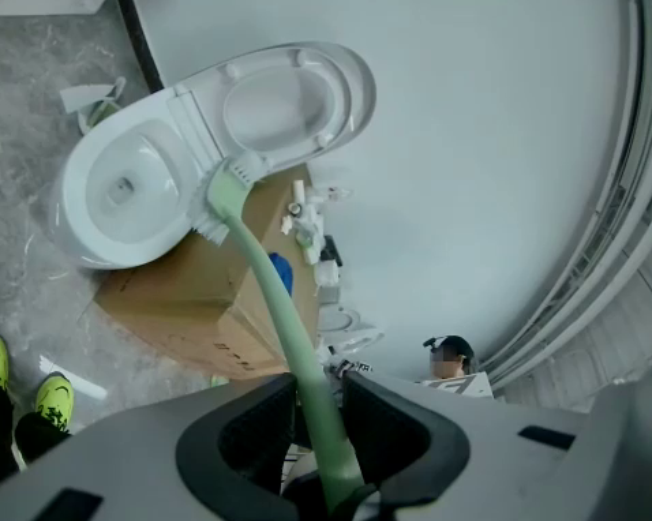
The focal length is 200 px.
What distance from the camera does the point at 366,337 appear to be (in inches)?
68.39

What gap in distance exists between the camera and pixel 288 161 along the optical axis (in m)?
0.683

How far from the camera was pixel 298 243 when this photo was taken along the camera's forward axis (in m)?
0.816

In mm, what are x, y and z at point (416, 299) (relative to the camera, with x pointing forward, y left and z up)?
(1490, -697, -294)

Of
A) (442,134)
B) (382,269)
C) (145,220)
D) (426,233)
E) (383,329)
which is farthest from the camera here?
(383,329)

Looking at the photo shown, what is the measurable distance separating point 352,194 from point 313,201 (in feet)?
0.830

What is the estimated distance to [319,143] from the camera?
25.17 inches

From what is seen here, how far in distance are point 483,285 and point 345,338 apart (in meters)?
1.169

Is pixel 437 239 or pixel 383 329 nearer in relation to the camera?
pixel 437 239

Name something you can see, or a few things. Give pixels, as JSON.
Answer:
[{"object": "handle", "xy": [293, 329]}, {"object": "bowl", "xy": [123, 191]}]

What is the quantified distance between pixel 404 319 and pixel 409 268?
629 millimetres

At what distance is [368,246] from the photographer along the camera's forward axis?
3.918ft

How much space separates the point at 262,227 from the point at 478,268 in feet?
4.671

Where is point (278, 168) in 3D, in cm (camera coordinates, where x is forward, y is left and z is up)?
(69.6, 16.7, 33.1)

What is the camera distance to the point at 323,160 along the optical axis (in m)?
0.898

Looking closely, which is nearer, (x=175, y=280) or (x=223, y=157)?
(x=175, y=280)

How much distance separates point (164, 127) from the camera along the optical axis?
462 millimetres

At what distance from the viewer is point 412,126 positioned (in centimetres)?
75.8
